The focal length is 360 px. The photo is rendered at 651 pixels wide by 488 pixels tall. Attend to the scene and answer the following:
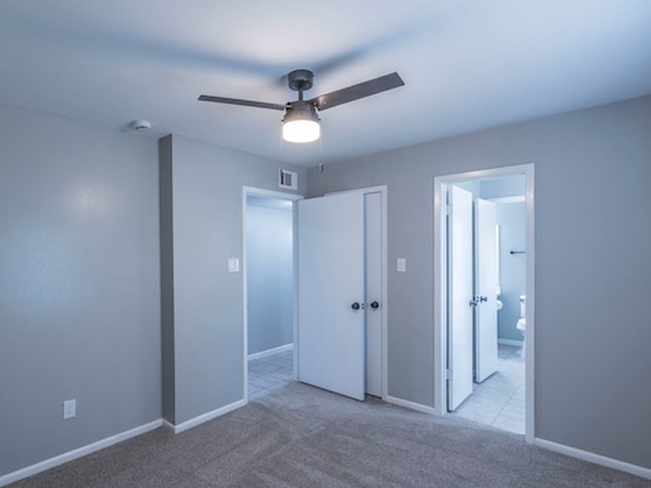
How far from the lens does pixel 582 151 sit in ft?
7.96

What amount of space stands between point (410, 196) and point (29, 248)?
2.89 m

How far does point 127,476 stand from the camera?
2.41 metres

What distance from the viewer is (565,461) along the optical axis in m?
2.33

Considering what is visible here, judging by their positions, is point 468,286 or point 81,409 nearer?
point 81,409

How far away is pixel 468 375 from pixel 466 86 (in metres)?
2.67

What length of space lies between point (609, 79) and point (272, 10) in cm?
189

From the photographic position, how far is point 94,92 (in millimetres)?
2318

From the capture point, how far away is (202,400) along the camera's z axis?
3183 millimetres

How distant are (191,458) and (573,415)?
8.88 feet

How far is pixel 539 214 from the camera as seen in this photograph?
258 cm

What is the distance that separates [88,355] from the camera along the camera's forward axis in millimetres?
2761

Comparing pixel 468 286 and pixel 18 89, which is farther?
pixel 468 286

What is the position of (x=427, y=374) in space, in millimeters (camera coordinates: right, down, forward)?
(927, 1173, 3166)

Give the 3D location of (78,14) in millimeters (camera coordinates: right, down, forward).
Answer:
(-1005, -939, 1603)

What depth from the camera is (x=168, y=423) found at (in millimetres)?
3086

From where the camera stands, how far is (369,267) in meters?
3.64

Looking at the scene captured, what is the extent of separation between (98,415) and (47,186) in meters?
1.70

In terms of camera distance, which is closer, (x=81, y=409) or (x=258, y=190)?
(x=81, y=409)

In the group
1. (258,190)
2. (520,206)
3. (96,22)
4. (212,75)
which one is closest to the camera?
(96,22)

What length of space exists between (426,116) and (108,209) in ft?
8.16

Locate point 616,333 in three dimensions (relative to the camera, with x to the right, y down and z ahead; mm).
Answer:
(1907, 587, 2241)

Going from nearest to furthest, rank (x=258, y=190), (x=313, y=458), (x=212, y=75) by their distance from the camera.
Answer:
1. (x=212, y=75)
2. (x=313, y=458)
3. (x=258, y=190)
